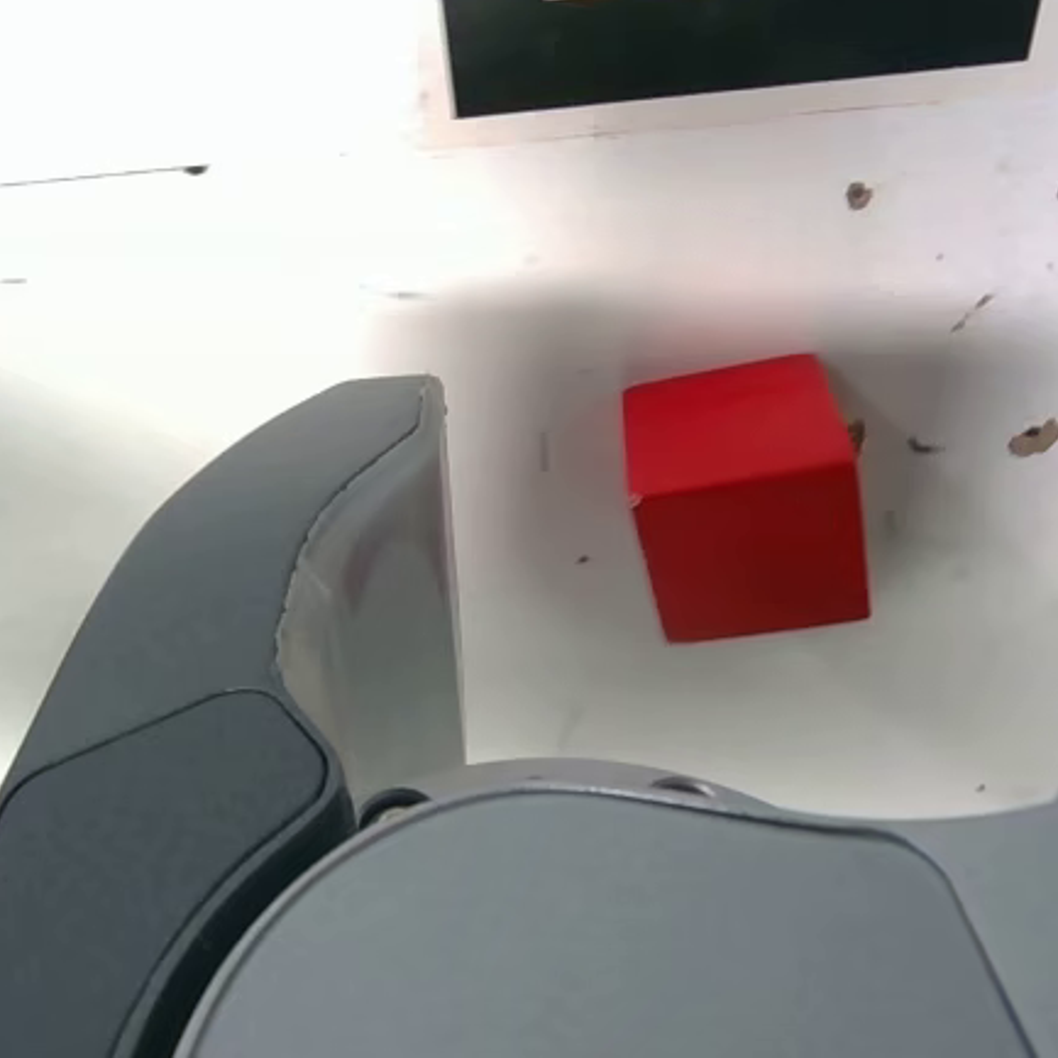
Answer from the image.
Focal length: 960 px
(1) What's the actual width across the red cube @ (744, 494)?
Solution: 3.9 cm
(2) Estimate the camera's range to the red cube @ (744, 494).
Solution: 17.1 cm
